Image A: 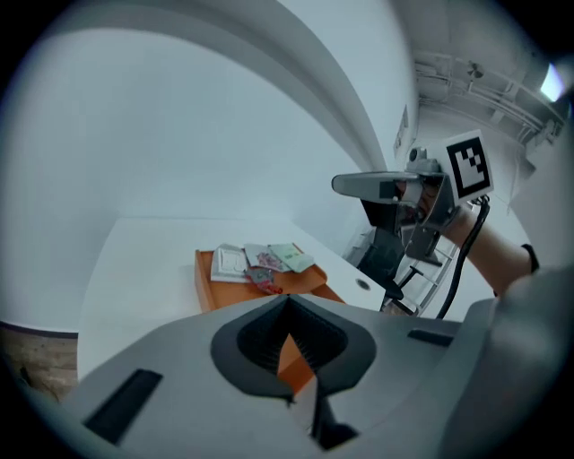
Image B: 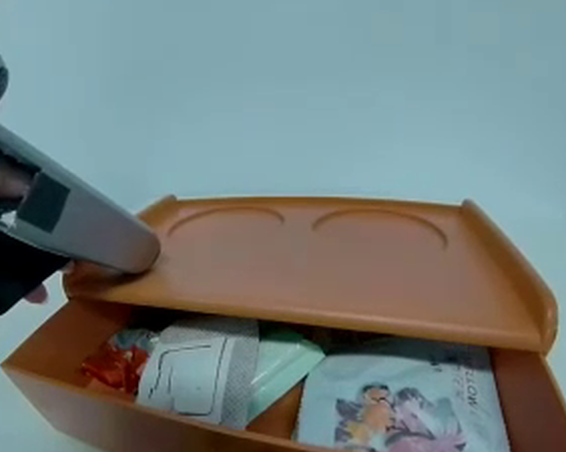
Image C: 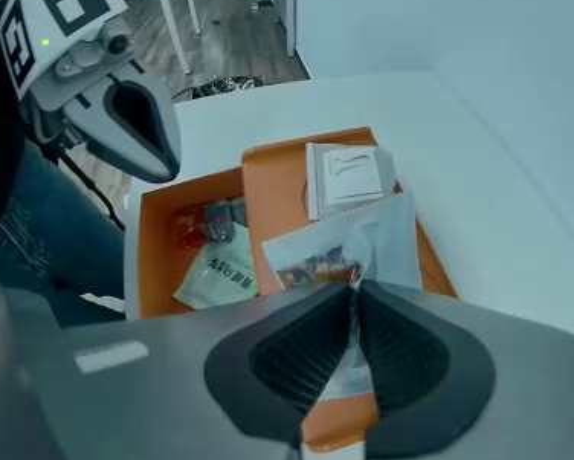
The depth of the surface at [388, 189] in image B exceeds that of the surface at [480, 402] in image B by 43 centimeters.
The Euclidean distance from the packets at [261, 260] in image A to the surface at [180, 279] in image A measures 18 centimeters.
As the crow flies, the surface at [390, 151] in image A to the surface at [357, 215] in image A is 86 centimeters.
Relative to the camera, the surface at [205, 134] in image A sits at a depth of 34 centimeters.
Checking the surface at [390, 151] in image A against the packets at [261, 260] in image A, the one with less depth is the packets at [261, 260] in image A.
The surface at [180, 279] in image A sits 23 centimeters from the camera.
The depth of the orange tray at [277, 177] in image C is 22 centimeters.
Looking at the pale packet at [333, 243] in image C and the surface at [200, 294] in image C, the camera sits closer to the pale packet at [333, 243] in image C.
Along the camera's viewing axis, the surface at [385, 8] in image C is 43 centimeters out.
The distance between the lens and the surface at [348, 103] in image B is 50 centimeters.
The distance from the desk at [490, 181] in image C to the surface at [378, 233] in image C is 30 centimeters.
